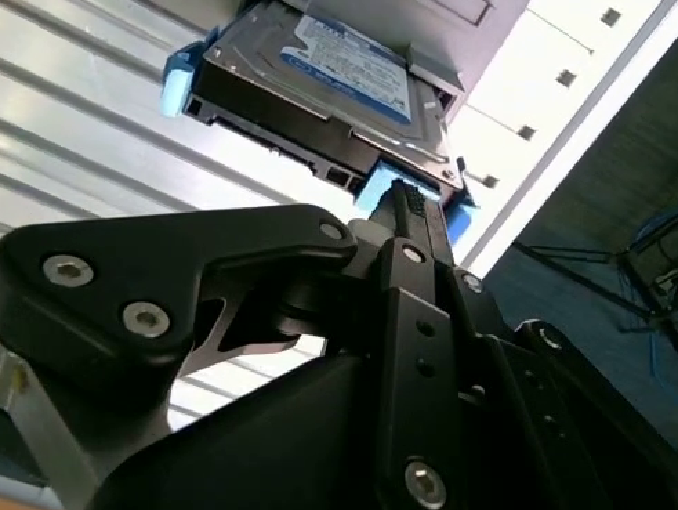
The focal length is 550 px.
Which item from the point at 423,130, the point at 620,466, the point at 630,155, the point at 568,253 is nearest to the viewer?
the point at 620,466

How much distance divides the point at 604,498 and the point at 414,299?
4.5 centimetres

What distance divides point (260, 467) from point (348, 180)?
0.467ft

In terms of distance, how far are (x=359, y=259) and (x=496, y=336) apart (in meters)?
0.034

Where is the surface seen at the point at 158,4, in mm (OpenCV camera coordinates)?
(-103, -143, 315)

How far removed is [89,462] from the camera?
0.070 metres

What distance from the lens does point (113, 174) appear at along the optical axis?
0.375 metres

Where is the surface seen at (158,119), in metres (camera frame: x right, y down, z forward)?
(-0.114, -0.086, 0.352)

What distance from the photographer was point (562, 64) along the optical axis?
317mm

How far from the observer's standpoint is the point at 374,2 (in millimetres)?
297

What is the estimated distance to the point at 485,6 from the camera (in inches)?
11.35

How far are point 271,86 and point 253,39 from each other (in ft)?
0.124

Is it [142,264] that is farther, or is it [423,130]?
[423,130]

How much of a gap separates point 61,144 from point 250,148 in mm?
124

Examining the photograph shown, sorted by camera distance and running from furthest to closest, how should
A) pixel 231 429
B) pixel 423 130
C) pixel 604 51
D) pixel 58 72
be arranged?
pixel 58 72
pixel 604 51
pixel 423 130
pixel 231 429

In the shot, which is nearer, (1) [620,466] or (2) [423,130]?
(1) [620,466]

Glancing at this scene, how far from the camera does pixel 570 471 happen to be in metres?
0.076

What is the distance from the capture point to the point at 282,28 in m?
0.238

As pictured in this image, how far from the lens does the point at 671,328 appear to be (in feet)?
3.286

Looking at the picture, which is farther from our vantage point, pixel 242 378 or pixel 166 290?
pixel 242 378

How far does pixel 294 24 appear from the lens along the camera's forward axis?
25.2 centimetres

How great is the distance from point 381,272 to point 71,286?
0.059m

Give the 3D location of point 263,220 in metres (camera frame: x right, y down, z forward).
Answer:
(-0.015, -0.007, 0.111)
